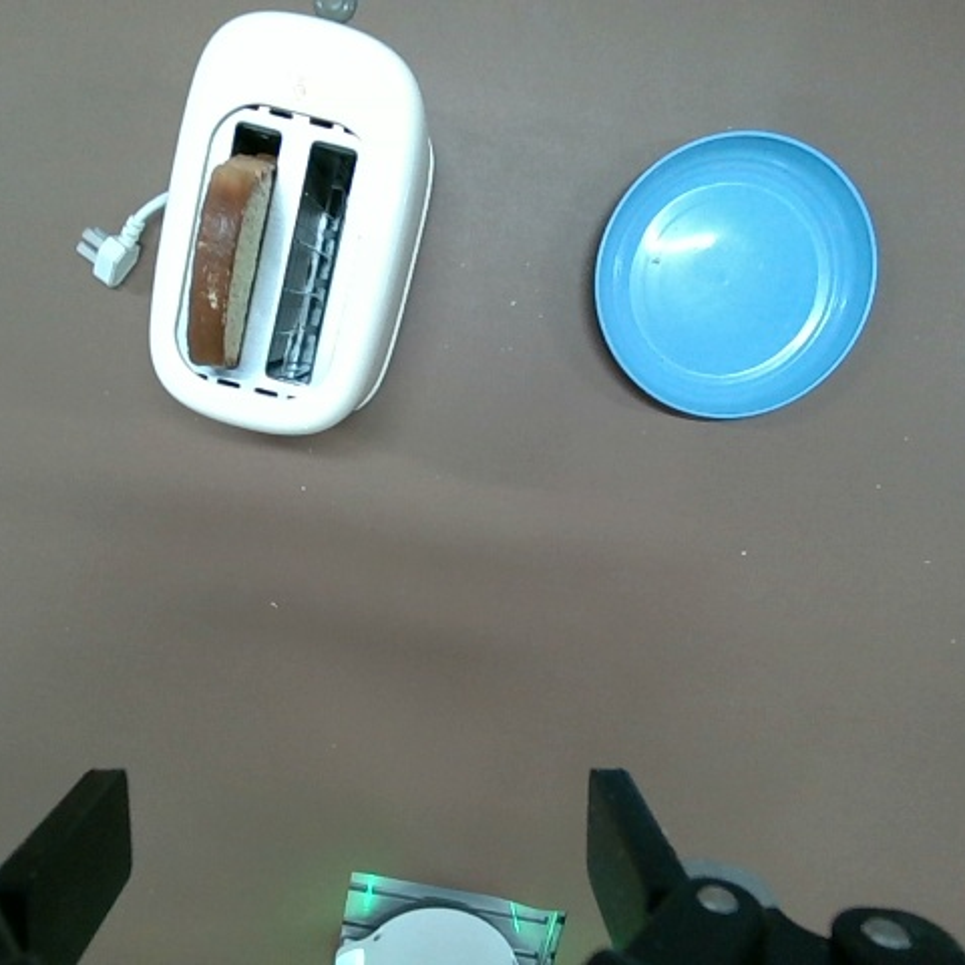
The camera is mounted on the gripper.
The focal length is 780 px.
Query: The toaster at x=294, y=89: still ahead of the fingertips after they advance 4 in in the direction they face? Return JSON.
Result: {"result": true}
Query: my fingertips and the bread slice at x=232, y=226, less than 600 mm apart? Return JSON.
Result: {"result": true}
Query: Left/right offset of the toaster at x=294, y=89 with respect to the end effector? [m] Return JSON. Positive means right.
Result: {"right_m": -0.05}
